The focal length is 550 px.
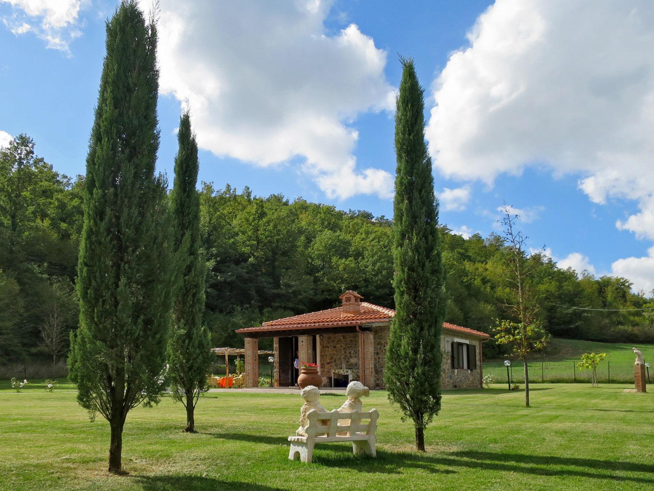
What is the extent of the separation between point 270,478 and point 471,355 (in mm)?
22046

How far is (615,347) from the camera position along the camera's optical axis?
52207 millimetres

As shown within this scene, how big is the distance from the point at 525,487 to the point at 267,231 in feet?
126

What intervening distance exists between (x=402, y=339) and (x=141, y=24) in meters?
5.15

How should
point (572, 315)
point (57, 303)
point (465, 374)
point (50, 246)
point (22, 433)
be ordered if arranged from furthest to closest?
point (572, 315)
point (50, 246)
point (57, 303)
point (465, 374)
point (22, 433)

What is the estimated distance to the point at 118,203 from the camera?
19.0ft

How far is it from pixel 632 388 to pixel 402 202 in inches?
768

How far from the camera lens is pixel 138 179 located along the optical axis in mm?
6018

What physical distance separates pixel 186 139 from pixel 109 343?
4996 millimetres

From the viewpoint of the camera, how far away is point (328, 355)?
2346cm

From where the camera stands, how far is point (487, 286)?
168 ft

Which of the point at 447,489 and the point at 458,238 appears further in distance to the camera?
the point at 458,238

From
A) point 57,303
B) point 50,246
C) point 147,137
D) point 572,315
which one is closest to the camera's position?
point 147,137

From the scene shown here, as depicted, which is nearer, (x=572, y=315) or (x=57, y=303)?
(x=57, y=303)

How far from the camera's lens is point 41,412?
1134 cm

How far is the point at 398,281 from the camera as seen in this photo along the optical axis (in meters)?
7.58

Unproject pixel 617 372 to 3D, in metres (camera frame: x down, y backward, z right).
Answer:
(7.51, -32.64, 17.17)

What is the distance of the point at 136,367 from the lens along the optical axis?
5.67 metres

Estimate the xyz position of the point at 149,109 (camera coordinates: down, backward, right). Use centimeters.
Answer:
(-155, -620, -204)

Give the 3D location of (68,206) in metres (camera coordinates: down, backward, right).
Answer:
(-3.18, -44.63, -21.41)

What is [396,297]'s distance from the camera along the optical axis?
25.2 feet

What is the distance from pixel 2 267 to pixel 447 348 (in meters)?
31.0

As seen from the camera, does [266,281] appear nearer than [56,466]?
No
